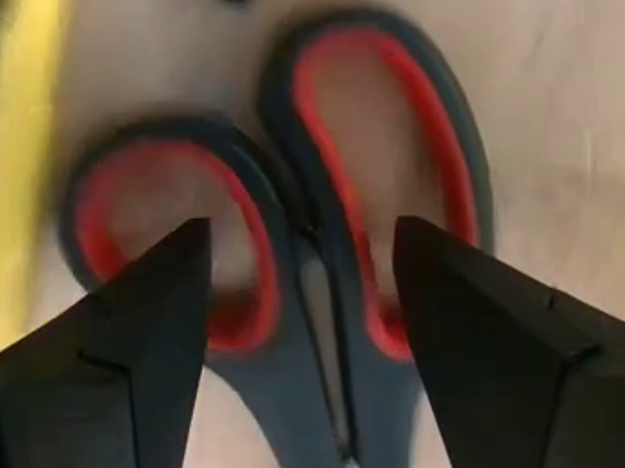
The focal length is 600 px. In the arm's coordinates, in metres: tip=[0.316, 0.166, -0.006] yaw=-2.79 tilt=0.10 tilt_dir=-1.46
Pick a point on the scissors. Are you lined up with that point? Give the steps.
Scissors: pixel (305, 223)
Where the gripper would land: (319, 252)
Offset right in the picture: about -0.002 m
Offset up in the picture: about 0.005 m
Picture right, in the arm's axes = (cos(yaw), sin(yaw)) = (cos(-2.79), sin(-2.79)) = (-0.939, -0.344)
Picture up, in the arm's axes = (-sin(yaw), cos(yaw)) = (0.344, -0.939)
Move = offset right * picture right + offset up * picture up = -0.002 * (-0.939, -0.344) + 0.005 * (0.344, -0.939) = (0.004, -0.004) m
Target = tip + move = (0.316, 0.166) + (0.004, -0.004) = (0.320, 0.162) m
Length of the move = sqrt(0.004^2 + (-0.004)^2) = 0.006 m
Lined up (within 0.02 m)? 0.006 < 0.02, so yes
